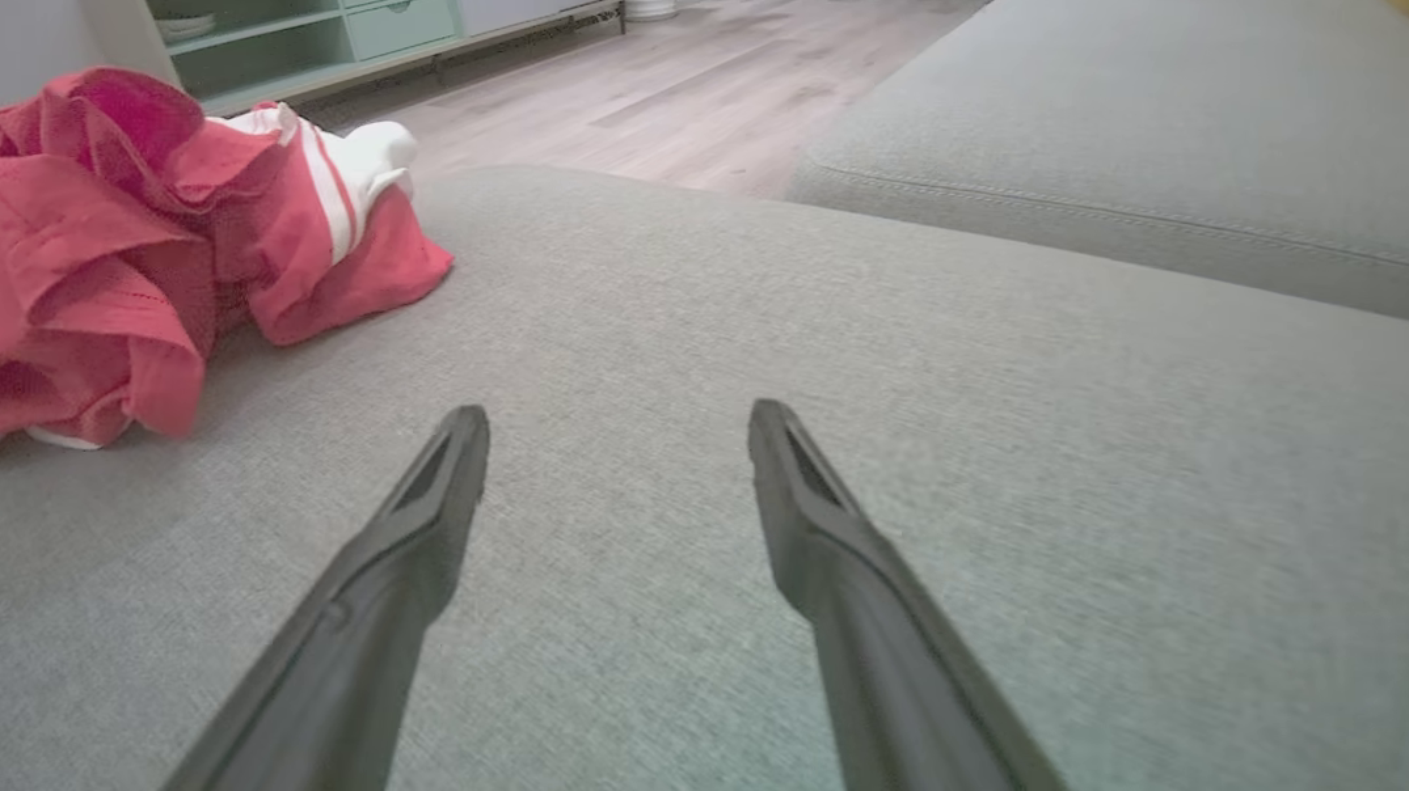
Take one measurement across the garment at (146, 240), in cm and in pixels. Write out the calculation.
Physical size ≈ 13.4 cm
Endpoints: (123, 71), (173, 434)
Size in pixels = √((173 - 123)² + (434 - 71)²) = 366 px
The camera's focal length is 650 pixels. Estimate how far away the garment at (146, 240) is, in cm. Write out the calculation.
Distance from the camera = focal length × physical size / size in pixels = 650 × 13.4 / 366 = 23.8 cm
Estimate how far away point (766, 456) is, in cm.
9.6
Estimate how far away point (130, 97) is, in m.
0.234
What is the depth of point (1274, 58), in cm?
54.9
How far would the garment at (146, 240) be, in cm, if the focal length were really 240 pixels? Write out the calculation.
Distance from the camera = focal length × physical size / size in pixels = 240 × 13.4 / 366 = 8.8 cm
